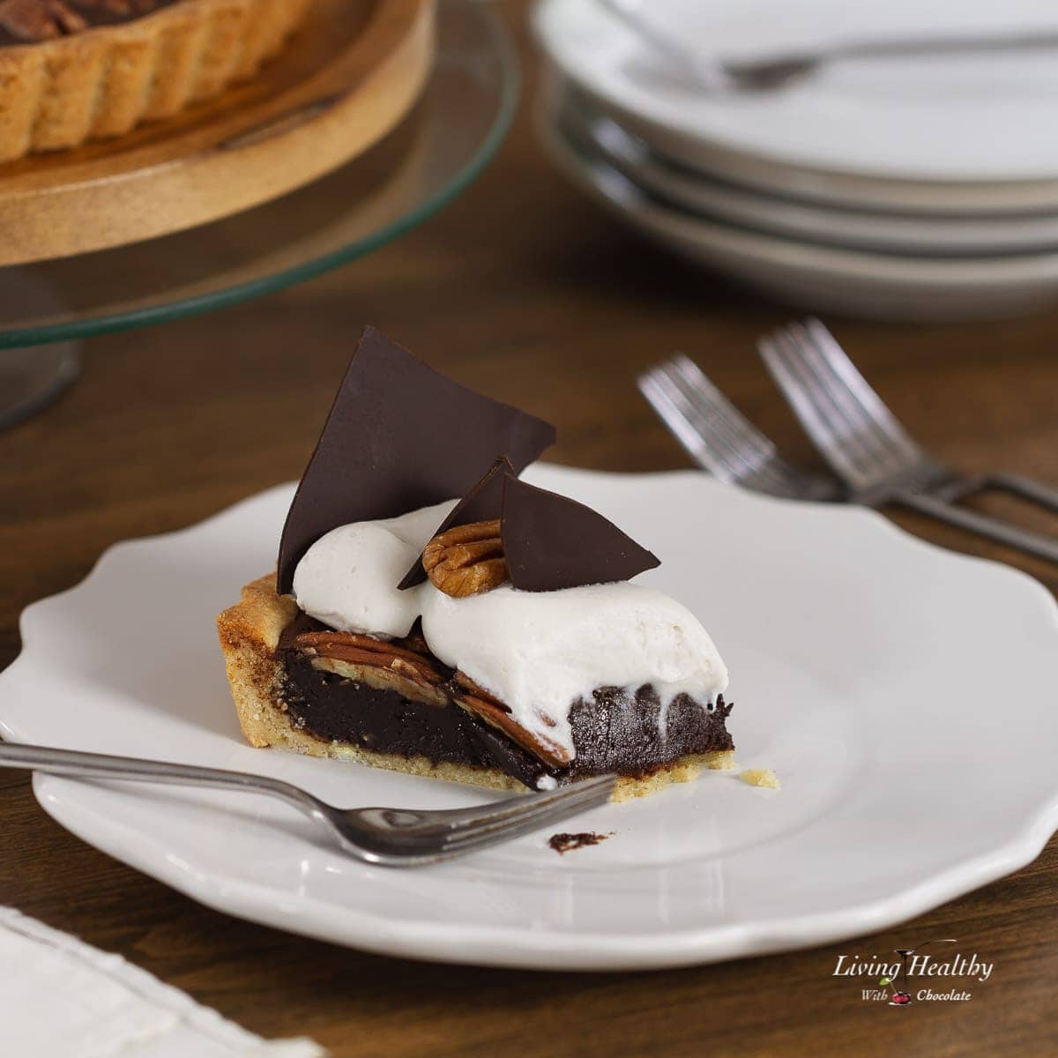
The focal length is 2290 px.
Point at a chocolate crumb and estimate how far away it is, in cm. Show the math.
Pixel: (576, 840)
Edges: (548, 845), (613, 835)
Span in the image = √((613 - 548)² + (845 - 835)²) = 66 px
Actual span ≈ 1.2 cm
Distance = focal length × actual span / span in the image = 2290 × 1.2 / 66 = 41.6 cm
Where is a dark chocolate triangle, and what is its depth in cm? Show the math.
Pixel: (398, 445)
Edges: (286, 515), (496, 401)
Span in the image = √((496 - 286)² + (515 - 401)²) = 239 px
Actual span ≈ 4.8 cm
Distance = focal length × actual span / span in the image = 2290 × 4.8 / 239 = 46.0 cm
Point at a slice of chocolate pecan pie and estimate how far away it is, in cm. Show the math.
Pixel: (464, 610)
Edges: (294, 504), (726, 763)
Span in the image = √((726 - 294)² + (763 - 504)²) = 504 px
Actual span ≈ 9.6 cm
Distance = focal length × actual span / span in the image = 2290 × 9.6 / 504 = 43.6 cm
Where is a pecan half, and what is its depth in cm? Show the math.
Pixel: (375, 663)
Edges: (295, 637), (446, 695)
Span in the image = √((446 - 295)² + (695 - 637)²) = 162 px
Actual span ≈ 3.1 cm
Distance = focal length × actual span / span in the image = 2290 × 3.1 / 162 = 43.8 cm
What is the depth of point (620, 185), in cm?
64.5
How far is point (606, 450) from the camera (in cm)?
58.6
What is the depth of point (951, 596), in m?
0.478
